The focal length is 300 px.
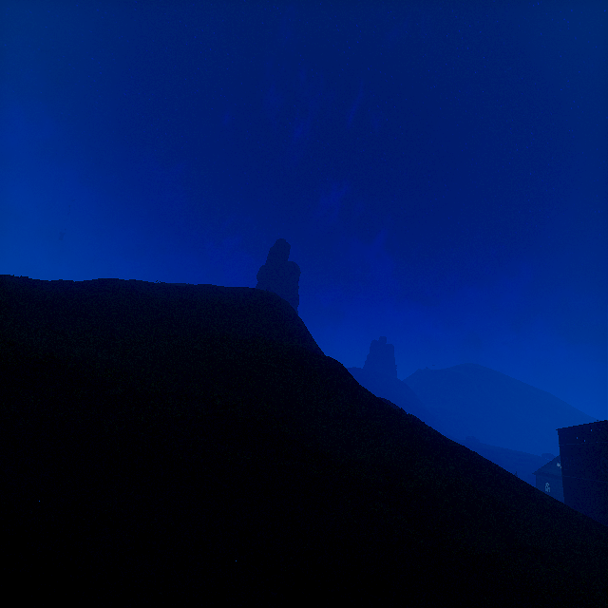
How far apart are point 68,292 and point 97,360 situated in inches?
753

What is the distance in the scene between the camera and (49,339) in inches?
787

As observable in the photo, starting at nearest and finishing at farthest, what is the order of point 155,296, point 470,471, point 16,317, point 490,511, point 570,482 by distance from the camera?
point 490,511 < point 16,317 < point 470,471 < point 155,296 < point 570,482

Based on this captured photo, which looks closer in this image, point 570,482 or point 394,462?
point 394,462

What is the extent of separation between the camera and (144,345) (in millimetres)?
23234

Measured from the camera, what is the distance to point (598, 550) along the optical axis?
17.2 meters

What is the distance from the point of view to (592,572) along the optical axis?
14.5 metres

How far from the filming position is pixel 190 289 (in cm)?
4316

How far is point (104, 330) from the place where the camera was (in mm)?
24453

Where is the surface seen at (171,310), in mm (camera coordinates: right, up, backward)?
(-14182, -661, -32531)

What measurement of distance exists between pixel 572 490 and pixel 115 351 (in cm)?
5565

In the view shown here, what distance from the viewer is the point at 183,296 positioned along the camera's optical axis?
4044 centimetres

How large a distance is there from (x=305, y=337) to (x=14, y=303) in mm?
29739

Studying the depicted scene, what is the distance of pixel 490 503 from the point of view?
786 inches

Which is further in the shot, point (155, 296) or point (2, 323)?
point (155, 296)

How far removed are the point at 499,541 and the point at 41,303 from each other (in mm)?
34693

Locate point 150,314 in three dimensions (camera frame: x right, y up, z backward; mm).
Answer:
(-14825, -1056, -29375)

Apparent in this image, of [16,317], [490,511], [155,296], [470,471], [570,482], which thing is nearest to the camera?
[490,511]

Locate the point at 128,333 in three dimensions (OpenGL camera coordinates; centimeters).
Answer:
(-1448, -247, -2511)

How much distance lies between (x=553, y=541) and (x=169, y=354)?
86.2ft

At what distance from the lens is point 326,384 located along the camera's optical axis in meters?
26.5

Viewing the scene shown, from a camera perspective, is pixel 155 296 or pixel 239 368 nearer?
pixel 239 368

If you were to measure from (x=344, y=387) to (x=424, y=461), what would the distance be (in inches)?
330
